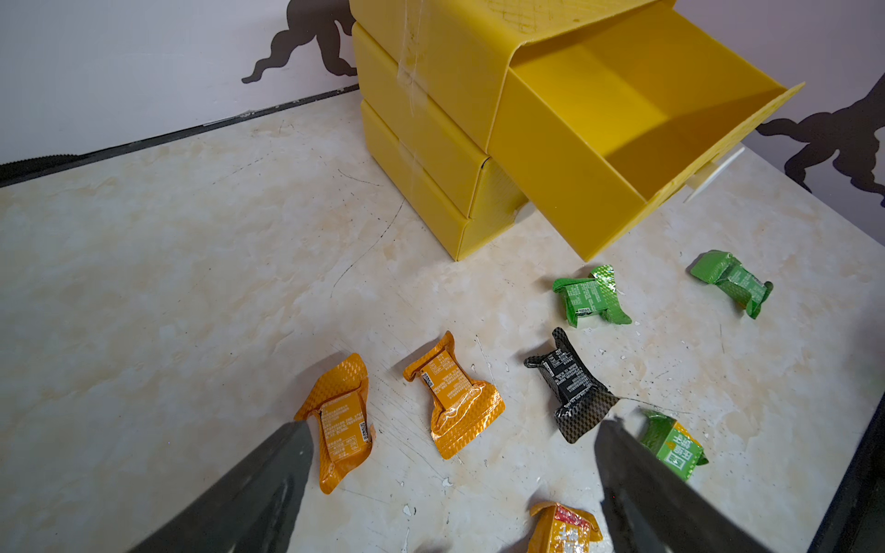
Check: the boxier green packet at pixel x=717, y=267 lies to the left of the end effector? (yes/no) No
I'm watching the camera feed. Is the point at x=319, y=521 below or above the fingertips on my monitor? Below
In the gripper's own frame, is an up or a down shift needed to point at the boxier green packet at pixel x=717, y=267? Down
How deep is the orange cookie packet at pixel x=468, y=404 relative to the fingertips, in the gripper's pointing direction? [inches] Roughly 5.3in
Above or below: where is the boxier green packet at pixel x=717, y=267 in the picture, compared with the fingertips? Above
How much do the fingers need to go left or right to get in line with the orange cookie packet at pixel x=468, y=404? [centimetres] Right 2.1cm
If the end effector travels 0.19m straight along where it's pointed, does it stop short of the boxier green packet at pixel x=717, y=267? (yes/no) Yes
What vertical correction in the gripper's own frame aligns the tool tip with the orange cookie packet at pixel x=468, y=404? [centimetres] Down 14.5cm
